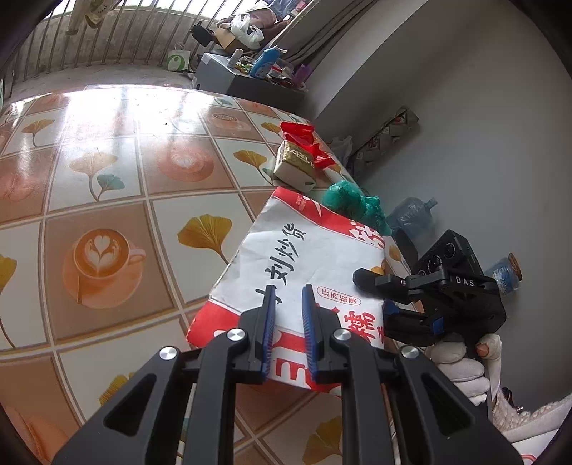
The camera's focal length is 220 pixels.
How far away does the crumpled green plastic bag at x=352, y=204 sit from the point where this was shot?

262 millimetres

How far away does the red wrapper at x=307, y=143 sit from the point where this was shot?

362 millimetres

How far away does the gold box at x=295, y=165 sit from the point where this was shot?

265 millimetres

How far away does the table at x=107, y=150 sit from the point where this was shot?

156 millimetres

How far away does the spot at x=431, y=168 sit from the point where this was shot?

1326 millimetres

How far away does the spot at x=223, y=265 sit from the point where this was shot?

171 millimetres

